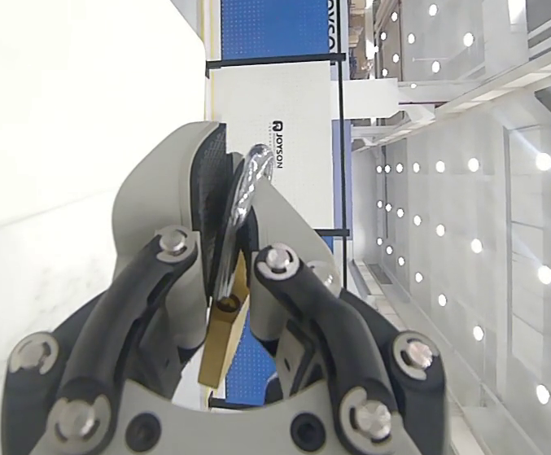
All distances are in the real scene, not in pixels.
Euclidean distance the point at (338, 210) to the point at (478, 133) ... 4.03 m
Euclidean distance the point at (518, 24) to the point at (299, 129) ... 3.89 m
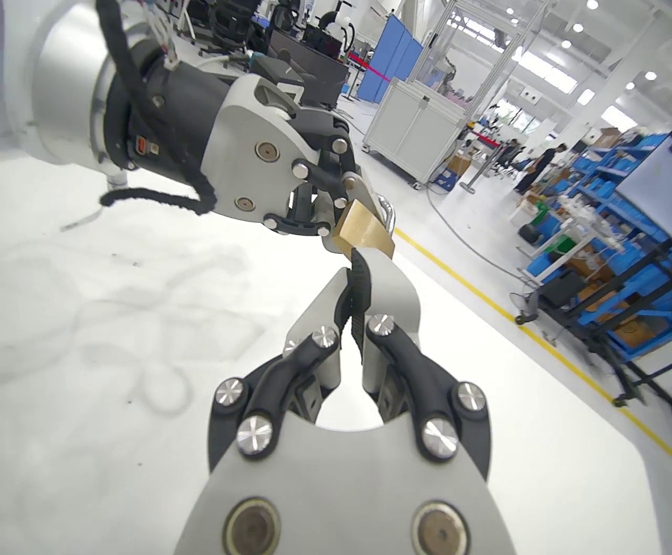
Euclidean distance the point at (379, 359) to the point at (168, 463) ... 0.19 m
Euclidean distance the padlock @ (365, 234) to the point at (556, 48) ... 7.94 m
